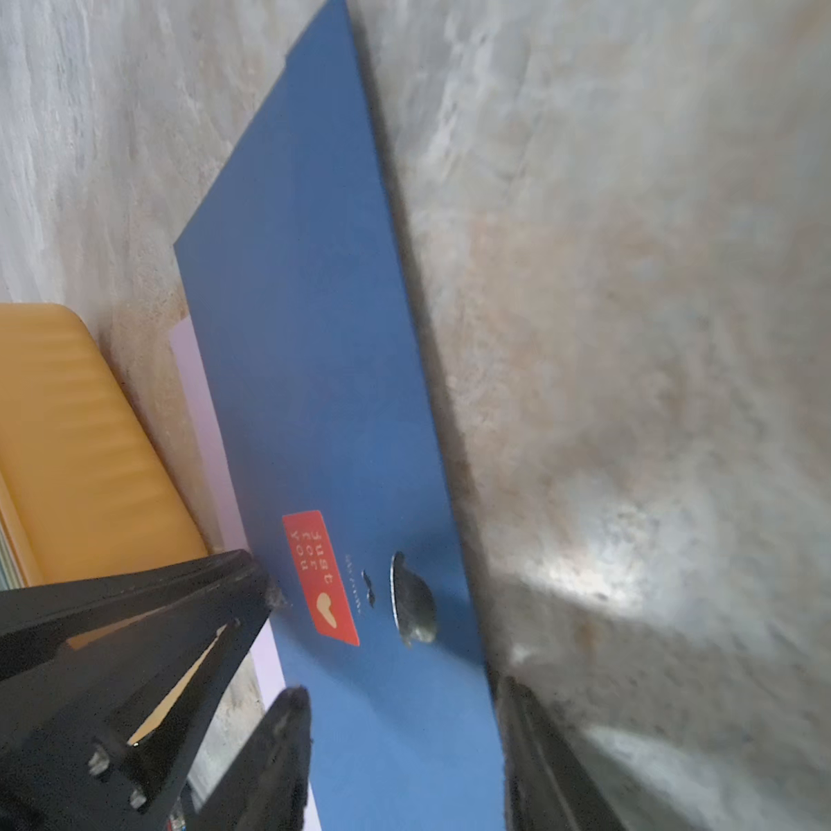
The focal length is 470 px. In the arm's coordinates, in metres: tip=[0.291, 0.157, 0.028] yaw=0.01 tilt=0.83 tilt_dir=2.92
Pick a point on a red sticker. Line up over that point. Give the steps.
Red sticker: at (307, 532)
Spot straight below the gripper: (454, 663)
Gap right in the image: about -0.059 m
Gap up in the image: about 0.009 m
Image right, in the arm's axes = (cos(yaw), sin(yaw)) = (cos(0.01), sin(0.01)) = (1.000, 0.010)
Image up, in the arm's axes = (-sin(yaw), cos(yaw)) = (-0.010, 1.000)
Move = gap right * image right + gap up * image up = -0.059 * (1.000, 0.010) + 0.009 * (-0.010, 1.000) = (-0.059, 0.008) m
Goal = tip + move = (0.291, 0.157) + (-0.059, 0.008) = (0.232, 0.165) m
Length of the move = sqrt((-0.059)^2 + 0.008^2) = 0.060 m
Lined up already (within 0.02 m)? 0.060 >= 0.02, so no
